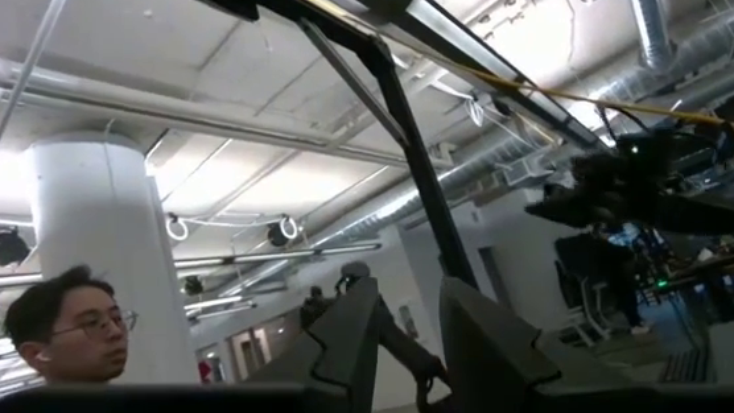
measured depth of the person @ (67, 329): 0.85 metres
measured depth of the spot at pixel (259, 239): 5.47 metres
measured depth of the spot at pixel (161, 172): 3.56 metres
measured depth of the spot at pixel (53, 44): 2.17 metres
measured depth of the spot at pixel (400, 232): 5.71 metres
measured depth of the spot at pixel (31, 153): 2.80 metres
